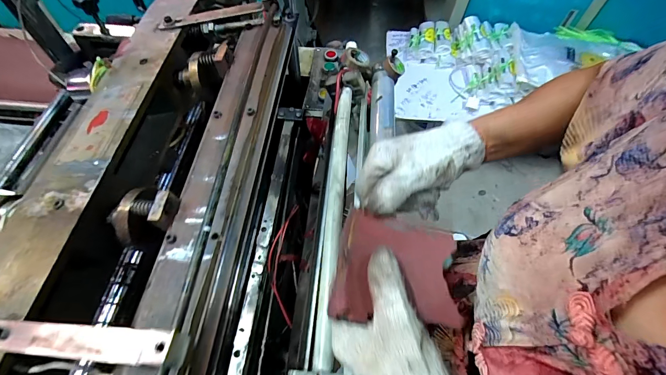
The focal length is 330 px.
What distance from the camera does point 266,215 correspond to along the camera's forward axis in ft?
1.82

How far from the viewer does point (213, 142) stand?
0.35 metres

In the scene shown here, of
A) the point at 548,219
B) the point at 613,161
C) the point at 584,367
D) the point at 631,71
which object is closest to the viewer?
the point at 584,367

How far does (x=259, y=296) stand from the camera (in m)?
0.49

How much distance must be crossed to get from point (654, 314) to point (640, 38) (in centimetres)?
207.7

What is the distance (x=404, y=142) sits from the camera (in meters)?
0.32

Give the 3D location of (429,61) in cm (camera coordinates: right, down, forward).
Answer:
(45.1, -59.1, 156.3)

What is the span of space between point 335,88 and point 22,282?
0.43 metres

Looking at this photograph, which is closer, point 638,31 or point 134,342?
point 134,342

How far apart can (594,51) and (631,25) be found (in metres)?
0.32

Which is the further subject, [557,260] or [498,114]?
[498,114]

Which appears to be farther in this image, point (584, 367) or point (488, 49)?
point (488, 49)

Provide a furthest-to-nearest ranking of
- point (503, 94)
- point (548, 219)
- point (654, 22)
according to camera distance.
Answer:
point (654, 22) → point (503, 94) → point (548, 219)

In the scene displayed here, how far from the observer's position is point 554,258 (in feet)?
0.78

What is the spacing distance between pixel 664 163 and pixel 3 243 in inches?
20.48

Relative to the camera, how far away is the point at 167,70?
433 millimetres

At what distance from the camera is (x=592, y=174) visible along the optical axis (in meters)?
0.23

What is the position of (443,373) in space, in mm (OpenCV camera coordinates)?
(75, 127, 227)

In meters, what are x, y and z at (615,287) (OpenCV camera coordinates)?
(0.164, 0.058, 0.193)

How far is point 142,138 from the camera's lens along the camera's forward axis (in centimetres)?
44.6

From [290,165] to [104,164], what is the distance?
0.33m

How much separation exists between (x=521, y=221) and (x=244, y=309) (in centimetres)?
37.9

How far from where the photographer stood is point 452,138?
0.32 metres
